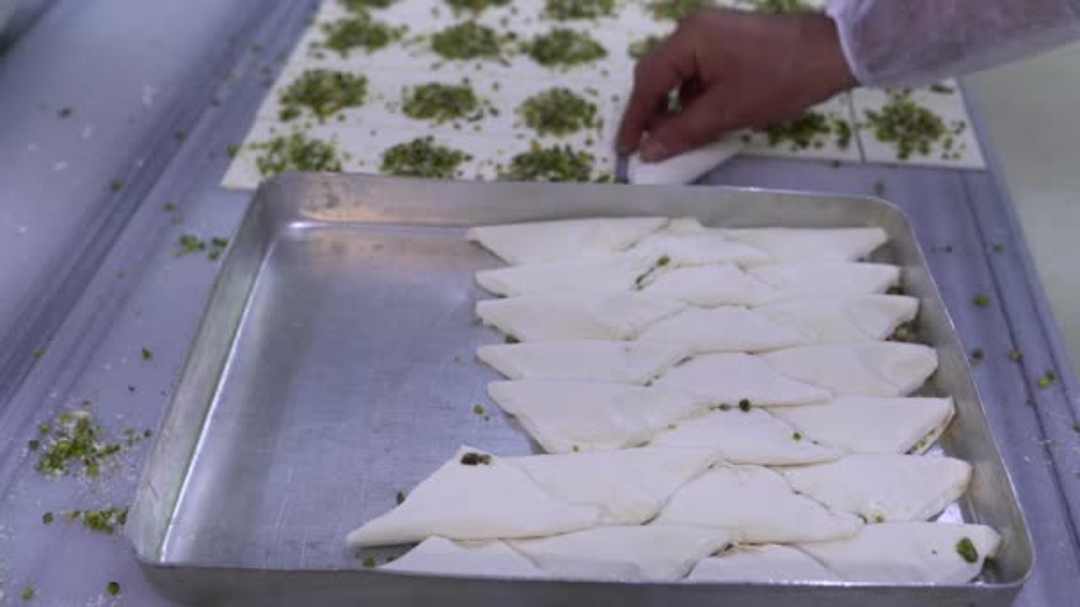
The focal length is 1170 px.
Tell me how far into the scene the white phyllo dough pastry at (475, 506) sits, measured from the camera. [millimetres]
About 520 mm

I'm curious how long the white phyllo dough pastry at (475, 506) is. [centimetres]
About 11.0 cm

